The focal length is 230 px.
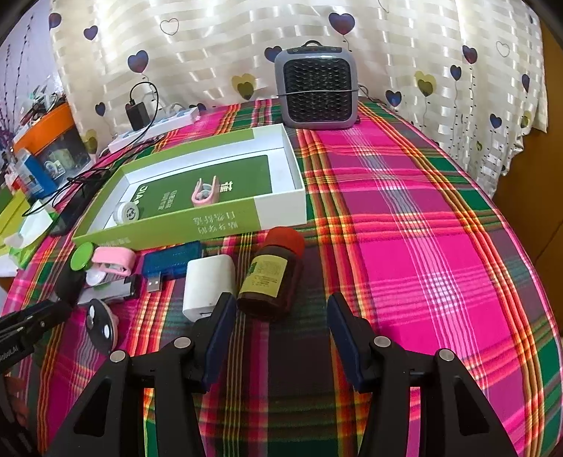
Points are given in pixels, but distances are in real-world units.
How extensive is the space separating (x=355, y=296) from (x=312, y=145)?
20.7 cm

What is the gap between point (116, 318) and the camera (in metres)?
0.130

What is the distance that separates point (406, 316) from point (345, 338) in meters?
0.067

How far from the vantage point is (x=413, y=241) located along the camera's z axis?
0.521ft

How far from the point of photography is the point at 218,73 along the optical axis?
0.453m

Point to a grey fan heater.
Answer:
(316,89)

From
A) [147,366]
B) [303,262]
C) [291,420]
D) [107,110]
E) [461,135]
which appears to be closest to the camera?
[147,366]

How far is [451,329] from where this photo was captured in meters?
0.106

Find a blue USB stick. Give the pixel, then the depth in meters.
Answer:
(174, 259), 0.157 meters

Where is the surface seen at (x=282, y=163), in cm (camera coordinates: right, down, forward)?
(0.2, -7.5, 25.5)

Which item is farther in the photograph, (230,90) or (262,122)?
(230,90)

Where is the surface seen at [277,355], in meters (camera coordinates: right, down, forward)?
(-0.002, 0.072, 0.116)

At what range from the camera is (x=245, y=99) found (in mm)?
514

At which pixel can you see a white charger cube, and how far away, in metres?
(209, 284), 0.133 metres

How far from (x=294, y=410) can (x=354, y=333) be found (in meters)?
0.060

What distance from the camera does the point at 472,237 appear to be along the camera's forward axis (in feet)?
0.501

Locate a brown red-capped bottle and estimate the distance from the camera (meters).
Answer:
(274, 273), 0.125 meters

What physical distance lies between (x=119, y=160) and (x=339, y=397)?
1.759 feet

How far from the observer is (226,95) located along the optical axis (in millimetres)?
501

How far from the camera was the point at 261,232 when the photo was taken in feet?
0.603
